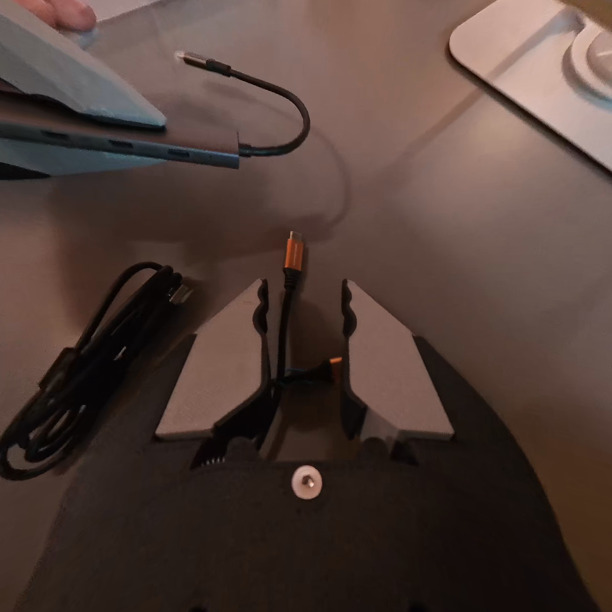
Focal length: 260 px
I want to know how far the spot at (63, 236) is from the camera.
approximately 7.2 inches

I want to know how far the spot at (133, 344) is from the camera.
approximately 5.9 inches

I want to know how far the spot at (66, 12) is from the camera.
approximately 4.1 inches

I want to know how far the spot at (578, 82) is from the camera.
approximately 7.6 inches

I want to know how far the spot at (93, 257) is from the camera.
approximately 7.0 inches

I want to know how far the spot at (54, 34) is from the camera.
approximately 3.6 inches

